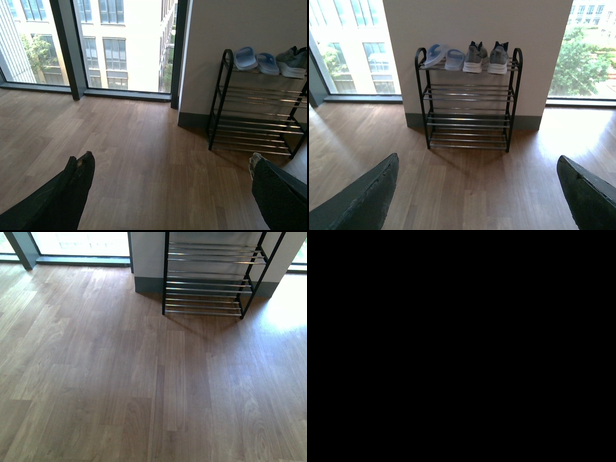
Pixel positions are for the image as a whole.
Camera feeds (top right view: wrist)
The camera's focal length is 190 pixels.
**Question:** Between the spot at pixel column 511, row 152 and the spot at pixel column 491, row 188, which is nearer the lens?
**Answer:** The spot at pixel column 491, row 188

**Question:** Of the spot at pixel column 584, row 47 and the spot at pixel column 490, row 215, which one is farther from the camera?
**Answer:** The spot at pixel column 584, row 47

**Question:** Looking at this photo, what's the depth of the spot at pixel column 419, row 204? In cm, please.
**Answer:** 85.1 cm

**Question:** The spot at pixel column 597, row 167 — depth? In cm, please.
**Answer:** 104.5 cm

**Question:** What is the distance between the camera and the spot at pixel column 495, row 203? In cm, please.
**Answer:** 85.5 cm

